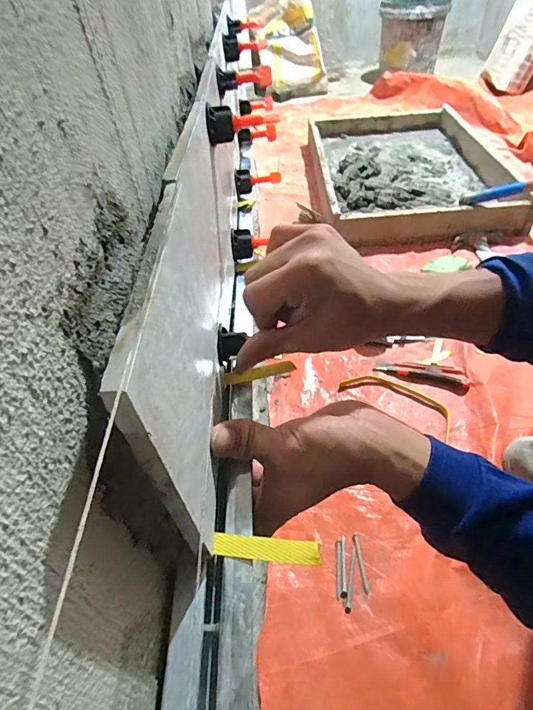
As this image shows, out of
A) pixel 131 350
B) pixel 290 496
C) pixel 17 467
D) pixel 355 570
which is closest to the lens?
pixel 17 467

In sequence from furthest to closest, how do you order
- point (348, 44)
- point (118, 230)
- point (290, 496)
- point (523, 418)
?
1. point (348, 44)
2. point (523, 418)
3. point (290, 496)
4. point (118, 230)

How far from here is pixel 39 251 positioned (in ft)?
0.434

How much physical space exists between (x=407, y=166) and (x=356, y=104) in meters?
0.863

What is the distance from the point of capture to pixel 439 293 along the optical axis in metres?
0.290

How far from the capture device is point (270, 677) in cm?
49.1

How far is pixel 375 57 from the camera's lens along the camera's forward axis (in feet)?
7.783

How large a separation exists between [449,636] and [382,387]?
0.392 metres

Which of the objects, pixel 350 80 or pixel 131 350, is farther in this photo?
pixel 350 80

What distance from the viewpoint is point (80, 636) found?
0.450 ft

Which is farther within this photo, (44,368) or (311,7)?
(311,7)

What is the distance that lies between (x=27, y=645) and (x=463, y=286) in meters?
0.301

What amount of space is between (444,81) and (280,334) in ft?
6.727

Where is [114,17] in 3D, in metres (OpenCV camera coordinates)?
(-0.080, -0.177, 0.217)

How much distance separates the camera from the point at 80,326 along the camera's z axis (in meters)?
0.153

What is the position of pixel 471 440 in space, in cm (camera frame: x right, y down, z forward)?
(33.8, 14.1, 68.3)

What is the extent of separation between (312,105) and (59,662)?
7.591 ft

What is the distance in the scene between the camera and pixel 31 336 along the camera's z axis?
125 millimetres

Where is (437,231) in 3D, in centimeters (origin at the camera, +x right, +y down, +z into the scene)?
(45.2, -32.7, 109.6)

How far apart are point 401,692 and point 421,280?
48.0cm

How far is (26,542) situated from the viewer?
4.50 inches

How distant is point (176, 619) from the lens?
0.721 feet

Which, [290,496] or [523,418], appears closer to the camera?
[290,496]
